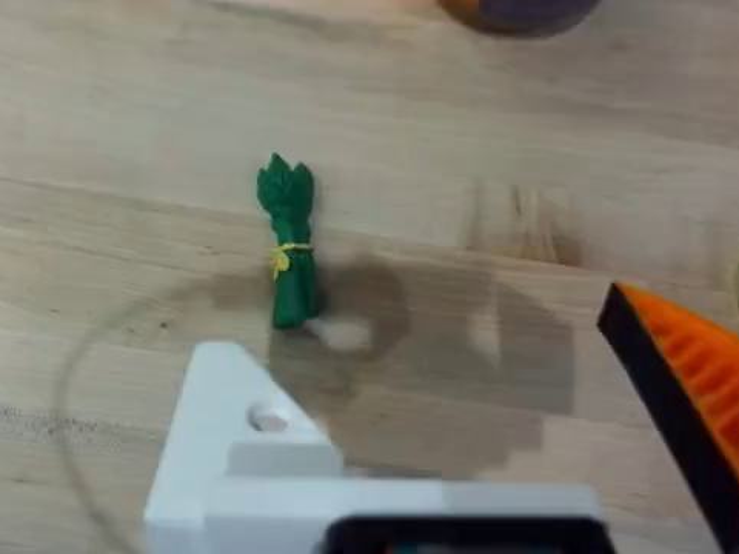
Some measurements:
distance camera to pixel <377, 80> (inches): 14.1
pixel <111, 423> distance to camera (inches): 13.1
dist pixel <42, 531> to pixel <341, 39> (inches): 14.0
pixel <111, 423> → pixel <377, 80> length (inches): 10.6
pixel <464, 345> range from camera (inches): 13.7
distance pixel <464, 345> to pixel <10, 83> (inches): 13.0
